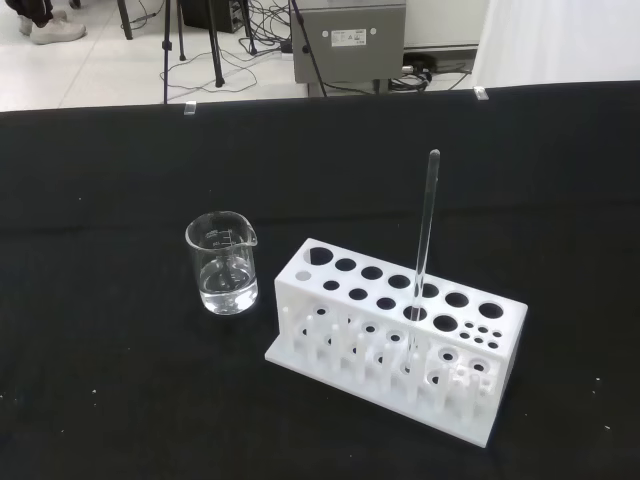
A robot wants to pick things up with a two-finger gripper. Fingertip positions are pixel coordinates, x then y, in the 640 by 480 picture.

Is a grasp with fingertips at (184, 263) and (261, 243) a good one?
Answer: Yes

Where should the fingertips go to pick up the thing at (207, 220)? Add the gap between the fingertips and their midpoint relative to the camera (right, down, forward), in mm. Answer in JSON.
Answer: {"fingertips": [[180, 255], [264, 241]], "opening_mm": 90, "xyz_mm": [-108, 8, 657]}

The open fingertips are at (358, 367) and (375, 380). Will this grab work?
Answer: No

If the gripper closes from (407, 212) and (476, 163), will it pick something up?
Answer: Yes

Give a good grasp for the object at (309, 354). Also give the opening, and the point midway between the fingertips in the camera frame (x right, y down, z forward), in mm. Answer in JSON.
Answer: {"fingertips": [[410, 201], [425, 167]], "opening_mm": 49, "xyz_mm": [75, -46, 484]}

